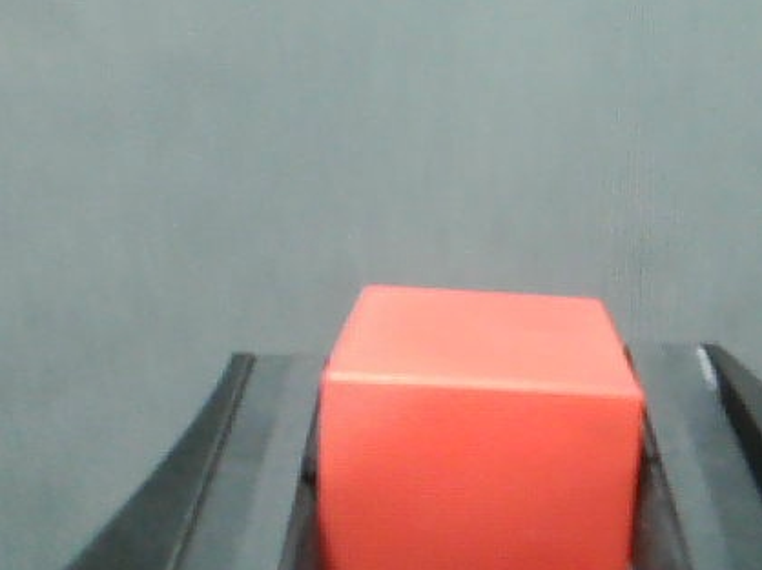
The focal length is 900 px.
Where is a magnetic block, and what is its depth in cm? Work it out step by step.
Pixel: (482, 461)
Endpoints: (318, 458), (642, 458)
Apparent size = 642 - 318 = 324 px
Physical size: about 3.4 cm
Distance = focal length * physical size / apparent size = 900 * 3.4 / 324 = 9.4 cm
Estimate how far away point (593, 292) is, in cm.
49.0
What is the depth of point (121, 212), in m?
0.539
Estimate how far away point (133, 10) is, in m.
0.745
